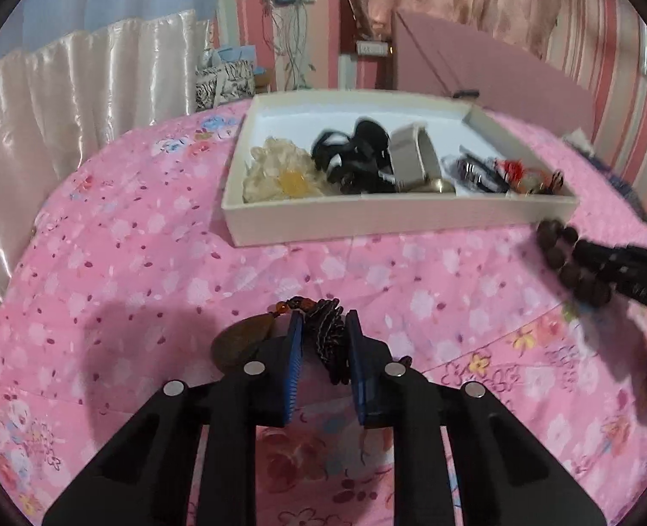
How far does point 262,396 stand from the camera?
0.229 feet

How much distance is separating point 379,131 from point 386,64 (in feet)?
3.789

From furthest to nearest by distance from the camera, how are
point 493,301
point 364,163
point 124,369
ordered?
1. point 364,163
2. point 493,301
3. point 124,369

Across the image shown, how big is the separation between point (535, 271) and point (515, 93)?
155.1 cm

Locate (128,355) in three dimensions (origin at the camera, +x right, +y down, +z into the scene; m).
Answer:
(-0.105, 0.051, 0.108)

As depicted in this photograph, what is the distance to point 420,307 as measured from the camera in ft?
0.447

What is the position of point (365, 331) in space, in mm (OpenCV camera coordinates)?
(21, 34, 128)

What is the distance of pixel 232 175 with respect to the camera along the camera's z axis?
0.519ft

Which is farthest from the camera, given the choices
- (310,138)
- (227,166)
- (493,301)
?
(310,138)

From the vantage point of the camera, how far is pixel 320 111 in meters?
0.307

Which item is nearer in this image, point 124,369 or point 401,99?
point 124,369

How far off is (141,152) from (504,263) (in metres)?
0.390

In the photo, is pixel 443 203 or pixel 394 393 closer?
pixel 394 393

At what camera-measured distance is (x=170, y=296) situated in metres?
0.134

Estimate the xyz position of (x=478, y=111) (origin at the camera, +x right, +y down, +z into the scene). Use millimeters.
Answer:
(234, -224, 299)

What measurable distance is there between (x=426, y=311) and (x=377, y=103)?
29.9 cm

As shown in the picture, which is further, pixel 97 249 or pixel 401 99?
pixel 401 99

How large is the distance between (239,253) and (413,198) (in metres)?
0.110

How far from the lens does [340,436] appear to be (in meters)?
0.094

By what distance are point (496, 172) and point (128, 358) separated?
32.2 cm

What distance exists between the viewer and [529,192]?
19.9 centimetres

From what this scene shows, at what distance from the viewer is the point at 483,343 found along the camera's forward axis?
12.0cm

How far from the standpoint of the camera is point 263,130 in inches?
10.72
